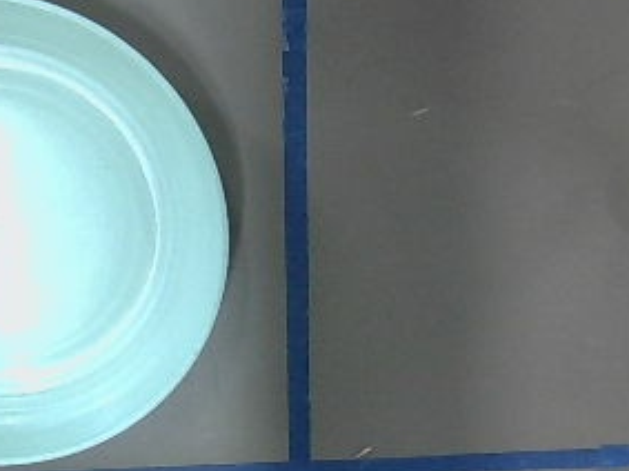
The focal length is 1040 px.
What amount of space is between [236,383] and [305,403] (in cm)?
3.2

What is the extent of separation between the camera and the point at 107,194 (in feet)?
1.374

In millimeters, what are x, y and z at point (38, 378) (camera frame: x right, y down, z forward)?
(-118, 62, 437)

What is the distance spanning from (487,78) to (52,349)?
0.699 ft

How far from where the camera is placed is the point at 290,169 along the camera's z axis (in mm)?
433

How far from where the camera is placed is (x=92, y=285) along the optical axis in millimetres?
429

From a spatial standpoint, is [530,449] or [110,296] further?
[530,449]

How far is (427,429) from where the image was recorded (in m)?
0.475

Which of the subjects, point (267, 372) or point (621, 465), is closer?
point (267, 372)

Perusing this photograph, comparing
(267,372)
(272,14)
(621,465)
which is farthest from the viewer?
(621,465)

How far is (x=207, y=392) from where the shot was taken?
18.05 inches

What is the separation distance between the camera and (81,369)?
0.437 meters

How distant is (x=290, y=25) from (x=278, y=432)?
180 millimetres

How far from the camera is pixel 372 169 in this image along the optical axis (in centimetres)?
43.7

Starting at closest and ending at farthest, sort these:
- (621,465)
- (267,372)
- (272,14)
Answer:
(272,14)
(267,372)
(621,465)

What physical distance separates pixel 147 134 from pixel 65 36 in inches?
1.95

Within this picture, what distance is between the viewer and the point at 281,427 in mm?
467

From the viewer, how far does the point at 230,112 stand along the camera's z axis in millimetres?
422

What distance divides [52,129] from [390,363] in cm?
17.8

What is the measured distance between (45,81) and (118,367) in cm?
12.4

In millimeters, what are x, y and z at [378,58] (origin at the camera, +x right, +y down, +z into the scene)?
(25, -71, 423)

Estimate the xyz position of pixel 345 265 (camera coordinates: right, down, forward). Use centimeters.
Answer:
(1.3, 1.3, 44.8)
